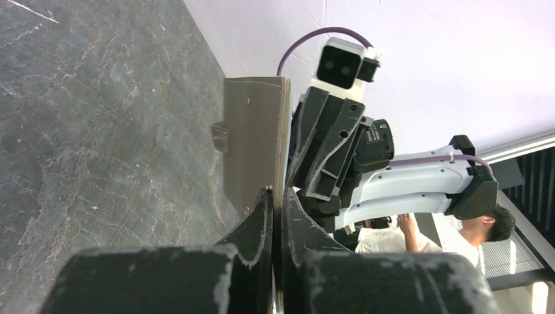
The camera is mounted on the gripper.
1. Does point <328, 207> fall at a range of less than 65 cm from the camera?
yes
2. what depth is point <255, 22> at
62.5 cm
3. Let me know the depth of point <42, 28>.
25.8 cm
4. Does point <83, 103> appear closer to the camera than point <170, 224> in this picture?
yes
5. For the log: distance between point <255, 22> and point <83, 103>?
45.2 cm
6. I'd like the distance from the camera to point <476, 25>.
60.1 cm
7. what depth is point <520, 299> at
346.7 cm
